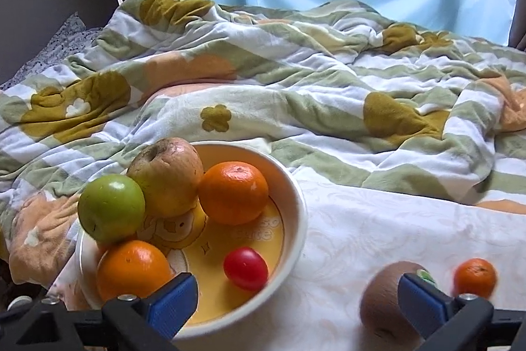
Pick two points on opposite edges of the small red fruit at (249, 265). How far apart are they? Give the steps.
Physical span: about 2.9 cm
Edge pixels: (232, 284), (260, 255)
Apparent span = sqrt((260 - 232)^2 + (284 - 255)^2) = 40 px
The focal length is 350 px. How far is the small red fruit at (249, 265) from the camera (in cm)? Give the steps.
Depth = focal length * physical span / apparent span = 350 * 2.9 / 40 = 25.4 cm
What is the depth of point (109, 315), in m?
0.076
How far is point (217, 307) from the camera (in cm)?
24.4
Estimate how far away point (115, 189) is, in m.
0.230
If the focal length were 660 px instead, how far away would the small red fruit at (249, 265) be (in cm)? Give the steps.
Depth = focal length * physical span / apparent span = 660 * 2.9 / 40 = 47.9 cm
